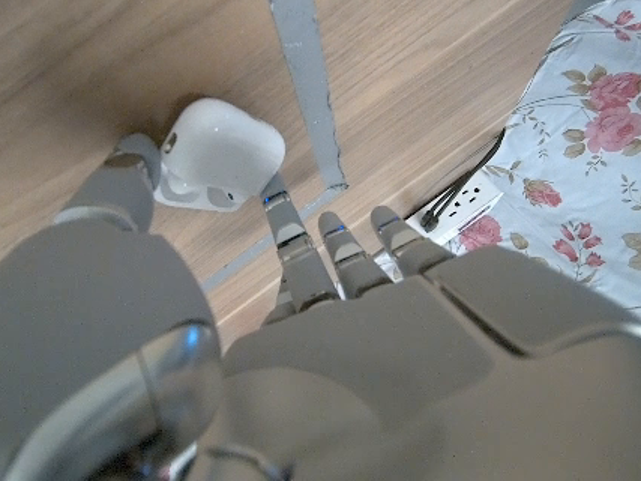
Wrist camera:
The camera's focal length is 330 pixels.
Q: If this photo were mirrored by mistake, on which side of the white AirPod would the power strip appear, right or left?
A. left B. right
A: A. left
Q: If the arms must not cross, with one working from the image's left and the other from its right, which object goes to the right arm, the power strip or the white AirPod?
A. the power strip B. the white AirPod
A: A. the power strip
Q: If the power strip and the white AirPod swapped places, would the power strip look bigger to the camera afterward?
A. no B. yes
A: B. yes
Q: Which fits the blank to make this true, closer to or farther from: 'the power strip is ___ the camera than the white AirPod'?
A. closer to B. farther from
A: B. farther from
